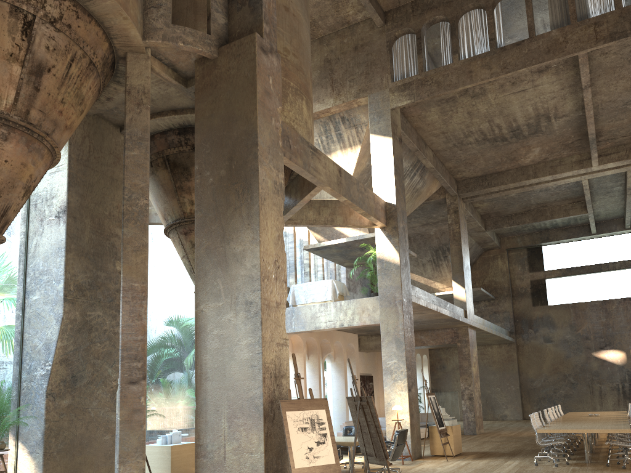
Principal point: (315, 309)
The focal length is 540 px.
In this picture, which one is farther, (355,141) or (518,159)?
(518,159)

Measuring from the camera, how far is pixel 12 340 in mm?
38272

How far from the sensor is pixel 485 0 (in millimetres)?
13030

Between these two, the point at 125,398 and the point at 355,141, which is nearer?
the point at 125,398

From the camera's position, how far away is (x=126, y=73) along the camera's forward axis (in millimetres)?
7405

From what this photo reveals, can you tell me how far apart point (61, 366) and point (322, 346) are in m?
11.4

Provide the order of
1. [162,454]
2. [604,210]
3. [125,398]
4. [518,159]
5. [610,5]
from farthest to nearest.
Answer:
[604,210], [518,159], [610,5], [162,454], [125,398]

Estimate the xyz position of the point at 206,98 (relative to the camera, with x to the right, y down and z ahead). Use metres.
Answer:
(-1.55, -2.99, 7.66)

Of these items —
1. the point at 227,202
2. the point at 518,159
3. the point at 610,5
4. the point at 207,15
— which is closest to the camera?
the point at 227,202

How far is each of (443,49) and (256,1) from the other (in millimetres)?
7715

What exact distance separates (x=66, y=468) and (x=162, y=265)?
4894 cm

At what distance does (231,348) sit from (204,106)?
3.49 meters

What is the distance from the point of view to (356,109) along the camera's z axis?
48.9 feet

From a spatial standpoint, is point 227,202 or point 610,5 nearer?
point 227,202

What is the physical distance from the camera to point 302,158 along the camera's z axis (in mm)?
9990

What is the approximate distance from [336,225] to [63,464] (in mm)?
8007

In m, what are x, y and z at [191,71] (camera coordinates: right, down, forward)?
(-1.86, -3.58, 8.12)

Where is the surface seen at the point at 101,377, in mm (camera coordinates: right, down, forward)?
(-3592, 1144, 9085)

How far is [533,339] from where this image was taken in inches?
1075

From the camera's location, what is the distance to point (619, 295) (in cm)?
5075

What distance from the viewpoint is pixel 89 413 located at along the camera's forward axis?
890 centimetres

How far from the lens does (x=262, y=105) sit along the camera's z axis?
7.28 m

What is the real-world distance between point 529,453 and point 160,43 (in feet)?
38.4
